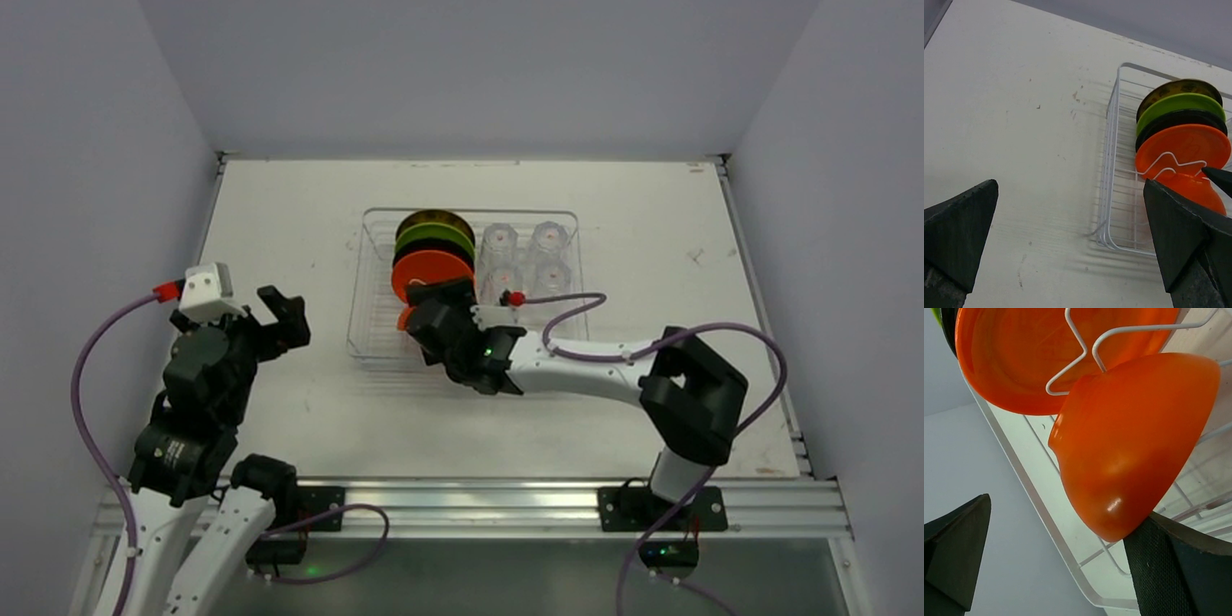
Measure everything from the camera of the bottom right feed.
Which way, and how far, should the hand shift sideways to be centered on the orange plate near [1037, 352]? -> Left: 10 mm.
Which way, and how far, should the hand shift sideways to be centered on the orange bowl near [1140, 442]? -> Right: 33 mm.
The orange plate near [1037, 352] — how far ahead of the fingertips along the approach axis? -> Approx. 81 mm.
At what distance from the camera does the orange bowl near [1140, 442] appear? -> Approx. 94 mm.
